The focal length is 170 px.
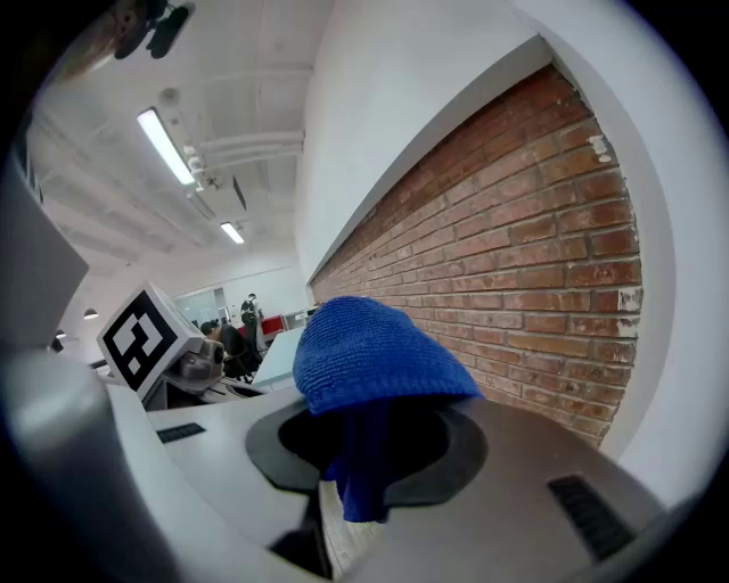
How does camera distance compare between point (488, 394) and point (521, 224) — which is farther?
point (488, 394)

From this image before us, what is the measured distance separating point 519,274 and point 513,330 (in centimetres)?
16.5

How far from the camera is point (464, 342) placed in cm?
58.9

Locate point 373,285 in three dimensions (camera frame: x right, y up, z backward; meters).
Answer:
(0.043, 0.050, -1.194)

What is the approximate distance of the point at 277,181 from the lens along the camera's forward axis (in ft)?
7.919

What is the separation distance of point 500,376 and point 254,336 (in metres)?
2.555

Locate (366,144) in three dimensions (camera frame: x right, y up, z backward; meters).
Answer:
(-0.003, 0.622, -0.586)

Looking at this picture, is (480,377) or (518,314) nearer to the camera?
(518,314)

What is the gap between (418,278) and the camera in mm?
752

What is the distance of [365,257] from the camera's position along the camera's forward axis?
119.9cm

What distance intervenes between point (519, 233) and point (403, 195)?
50.2 cm

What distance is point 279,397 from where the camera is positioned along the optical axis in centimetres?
6.6

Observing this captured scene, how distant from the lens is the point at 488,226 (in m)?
0.413

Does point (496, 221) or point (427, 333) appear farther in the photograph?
point (427, 333)

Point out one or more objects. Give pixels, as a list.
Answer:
- blue cloth [370,353]

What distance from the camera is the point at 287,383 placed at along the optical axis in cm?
69.2

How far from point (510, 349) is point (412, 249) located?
53.5cm

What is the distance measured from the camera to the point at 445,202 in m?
0.517
